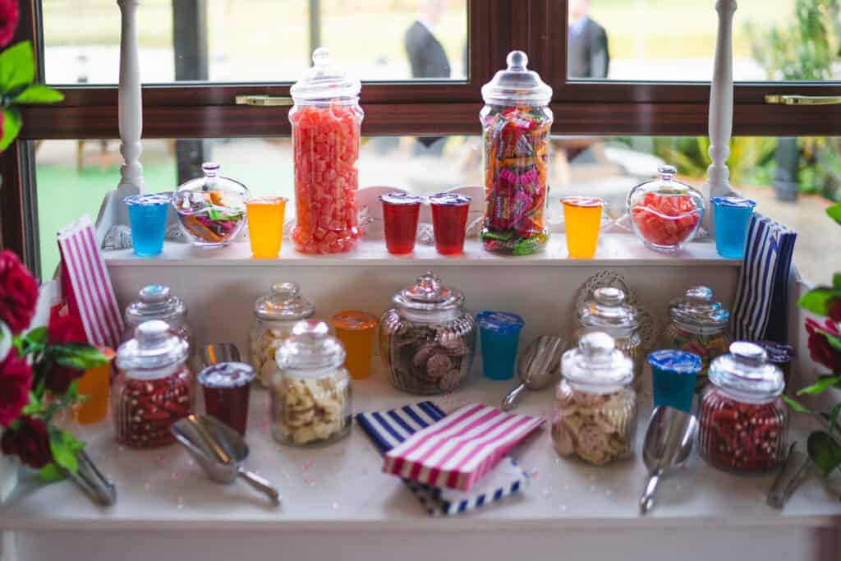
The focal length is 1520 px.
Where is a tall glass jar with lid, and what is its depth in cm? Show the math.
Pixel: (517, 158)
Edges: (515, 254), (518, 50)
Span in pixels = √((518 − 515)² + (254 − 50)²) = 204 px
Physical span ≈ 27.0 cm
Distance = focal length × physical span / span in pixels = 1520 × 27.0 / 204 = 201.2 cm
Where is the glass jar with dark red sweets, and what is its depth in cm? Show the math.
Pixel: (743, 412)
Edges: (743, 342), (743, 472)
Span in pixels = 472 − 342 = 130 px
Physical span ≈ 15.1 cm
Distance = focal length × physical span / span in pixels = 1520 × 15.1 / 130 = 176.6 cm
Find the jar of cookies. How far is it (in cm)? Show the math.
Pixel: (595, 402)
Edges: (594, 462), (597, 331)
Span in pixels = √((597 − 594)² + (462 − 331)²) = 131 px
Physical span ≈ 15.2 cm
Distance = focal length × physical span / span in pixels = 1520 × 15.2 / 131 = 176.4 cm
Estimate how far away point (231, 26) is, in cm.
239.2
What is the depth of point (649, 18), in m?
2.41
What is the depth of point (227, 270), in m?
2.04
